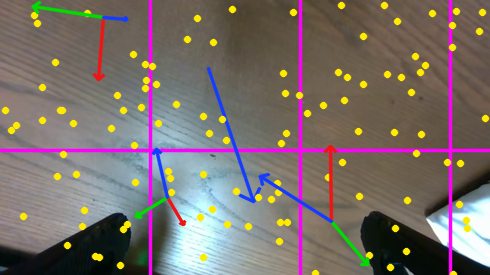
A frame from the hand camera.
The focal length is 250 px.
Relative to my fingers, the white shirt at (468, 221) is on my right.
